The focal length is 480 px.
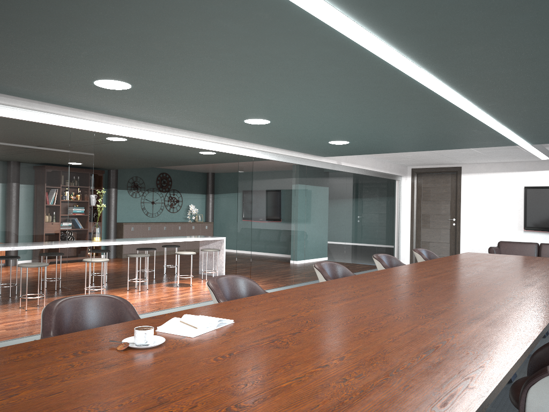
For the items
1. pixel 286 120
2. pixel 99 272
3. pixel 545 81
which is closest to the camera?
pixel 545 81

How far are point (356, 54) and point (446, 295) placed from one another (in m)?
1.46

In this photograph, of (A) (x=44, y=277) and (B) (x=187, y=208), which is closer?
(A) (x=44, y=277)

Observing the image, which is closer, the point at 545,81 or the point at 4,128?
the point at 545,81

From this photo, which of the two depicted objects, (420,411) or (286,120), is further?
(286,120)

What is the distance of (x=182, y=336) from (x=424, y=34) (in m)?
1.74

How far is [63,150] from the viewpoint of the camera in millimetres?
4179

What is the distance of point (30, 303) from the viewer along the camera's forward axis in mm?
3962

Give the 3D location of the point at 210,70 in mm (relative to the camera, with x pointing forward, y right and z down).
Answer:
(2923, -391, -832)

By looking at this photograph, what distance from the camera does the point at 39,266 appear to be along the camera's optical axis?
13.2 feet

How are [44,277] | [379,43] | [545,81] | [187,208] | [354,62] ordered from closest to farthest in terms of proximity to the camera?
[379,43]
[354,62]
[545,81]
[44,277]
[187,208]

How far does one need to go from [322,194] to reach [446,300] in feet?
16.6

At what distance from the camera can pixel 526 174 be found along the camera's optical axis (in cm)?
886

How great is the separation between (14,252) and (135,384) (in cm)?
312

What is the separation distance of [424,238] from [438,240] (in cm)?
29

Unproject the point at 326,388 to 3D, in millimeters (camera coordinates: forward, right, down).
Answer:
(1273, 140, 489)

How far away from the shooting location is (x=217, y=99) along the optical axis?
3.69 metres

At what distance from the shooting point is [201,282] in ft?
25.1

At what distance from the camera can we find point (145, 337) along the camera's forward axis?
162 cm

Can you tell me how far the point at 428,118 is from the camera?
4.27 meters

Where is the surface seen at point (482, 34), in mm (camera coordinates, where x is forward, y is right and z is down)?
(2242, 982, -810)

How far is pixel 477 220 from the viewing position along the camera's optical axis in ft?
30.7

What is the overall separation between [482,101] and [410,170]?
6771 mm
